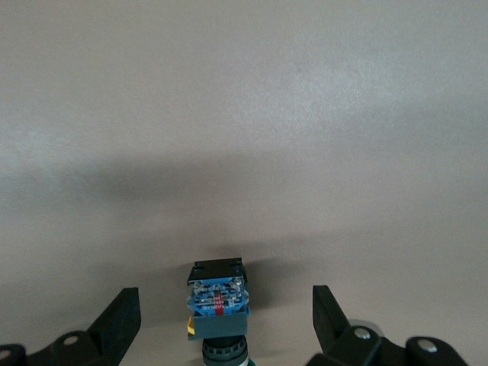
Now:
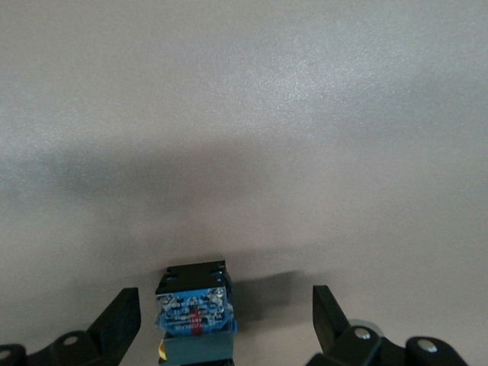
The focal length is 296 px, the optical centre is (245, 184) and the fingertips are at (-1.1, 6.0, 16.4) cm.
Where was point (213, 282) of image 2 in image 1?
[233, 273]
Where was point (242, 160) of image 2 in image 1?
[253, 169]
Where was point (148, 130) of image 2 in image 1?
[165, 146]
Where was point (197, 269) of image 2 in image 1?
[219, 263]
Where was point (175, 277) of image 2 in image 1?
[202, 269]
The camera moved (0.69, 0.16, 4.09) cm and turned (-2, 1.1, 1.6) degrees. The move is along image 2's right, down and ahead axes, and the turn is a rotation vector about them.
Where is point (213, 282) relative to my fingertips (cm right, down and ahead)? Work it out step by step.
In image 1: (233, 273)
Lens distortion: small
Without the rotation = (233, 273) rotated by (2, -1.1, -1.6) degrees = (230, 262)
Disparity in y = 262 - 282 = -20 px
Pixels from centre = 262 - 184 = 78 px
Depth = (focal length * move down - pixels from centre * move ahead) / disparity = (296 * 0.16 - 78 * 4.09) / (-20) = (47.36 - 319.02) / (-20) = -271.66 / (-20) = 13.6 cm
Right of the camera = (x - centre x) * depth / focal length = (213 - 245) * 13.6 / 296 = -1.5 cm
Down from the camera = (y - centre y) * depth / focal length = (282 - 184) * 13.6 / 296 = 4.5 cm
Offset = (right, down, depth) - fingertips = (-1.5, 4.5, 13.6) - (-1.1, 6.0, 16.4) = (-0.4, -1.5, -2.8) cm
If I closed now, would that point be between the fingertips? maybe
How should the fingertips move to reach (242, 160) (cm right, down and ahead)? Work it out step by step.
In image 1: (253, 169)
Lens distortion: small
Without the rotation = (253, 169) rotated by (2, -1.1, -1.6) degrees = (247, 158)
Disparity in x = 247 - 242 = 5 px, too small to triangulate
Estimated depth ≈ 15.0 cm
Right of the camera = (x - centre x) * depth / focal length = (242 - 245) * 15.0 / 296 = -0.2 cm
Down from the camera = (y - centre y) * depth / focal length = (160 - 184) * 15.0 / 296 = -1.2 cm
Offset = (right, down, depth) - fingertips = (-0.2, -1.2, 15.0) - (-1.1, 6.0, 16.4) = (0.9, -7.2, -1.4) cm
If I closed now, would that point be between the fingertips? no
